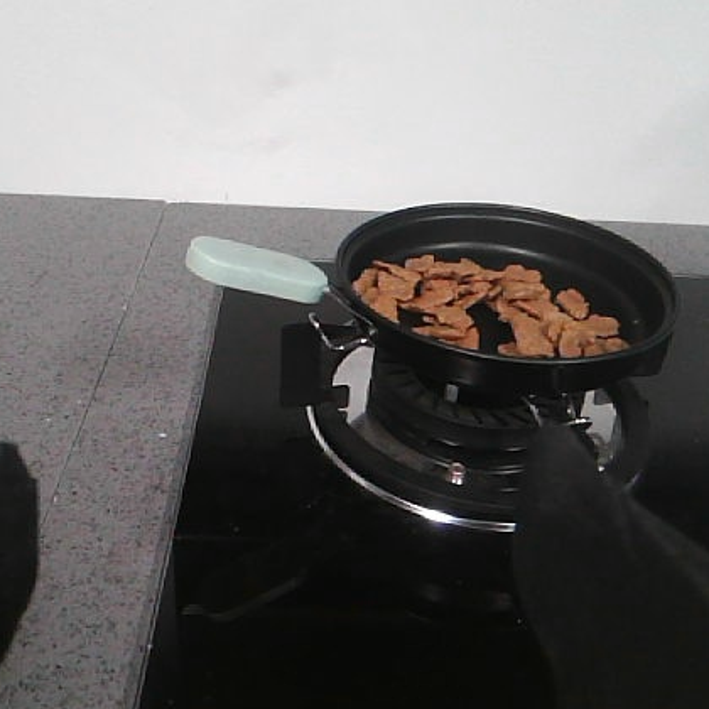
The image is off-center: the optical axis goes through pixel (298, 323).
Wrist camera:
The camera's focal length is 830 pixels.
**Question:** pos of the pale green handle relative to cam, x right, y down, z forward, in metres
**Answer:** (-0.028, -0.025, 0.347)

